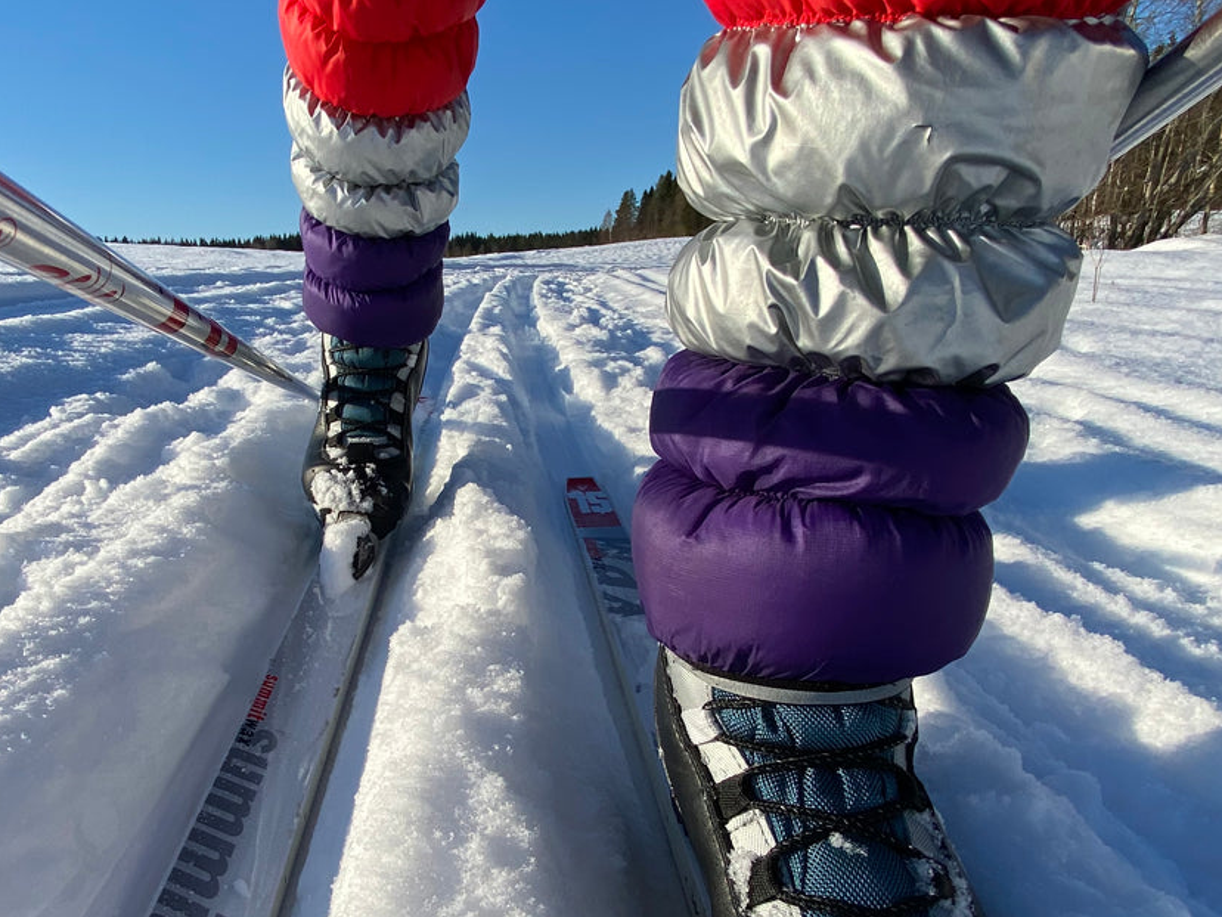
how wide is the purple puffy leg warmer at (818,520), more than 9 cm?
yes

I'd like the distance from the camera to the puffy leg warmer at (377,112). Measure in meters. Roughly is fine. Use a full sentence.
From the lens, the puffy leg warmer at (377,112) is about 0.75 m away.

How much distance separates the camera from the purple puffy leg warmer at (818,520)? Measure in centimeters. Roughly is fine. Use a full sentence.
Seen from the camera, the purple puffy leg warmer at (818,520) lies at a depth of 40 cm.

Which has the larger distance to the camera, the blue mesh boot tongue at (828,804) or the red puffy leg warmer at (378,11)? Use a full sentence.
When the blue mesh boot tongue at (828,804) and the red puffy leg warmer at (378,11) are compared by camera distance, the farther is the red puffy leg warmer.

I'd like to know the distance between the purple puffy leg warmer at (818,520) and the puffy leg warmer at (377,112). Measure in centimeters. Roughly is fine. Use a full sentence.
Between the purple puffy leg warmer at (818,520) and the puffy leg warmer at (377,112), the distance is 49 cm.

